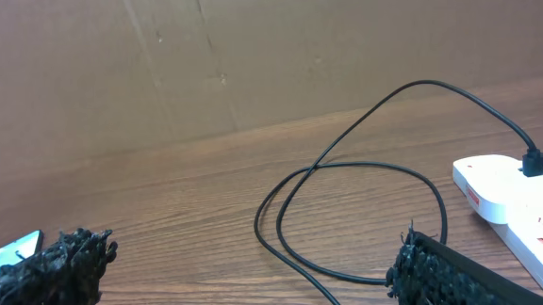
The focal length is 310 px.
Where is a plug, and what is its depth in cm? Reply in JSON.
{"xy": [534, 160], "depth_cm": 25.5}
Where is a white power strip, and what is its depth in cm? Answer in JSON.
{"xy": [514, 200], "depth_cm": 25.6}
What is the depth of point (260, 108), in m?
0.64
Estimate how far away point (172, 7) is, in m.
0.58
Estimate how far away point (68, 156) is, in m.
0.77
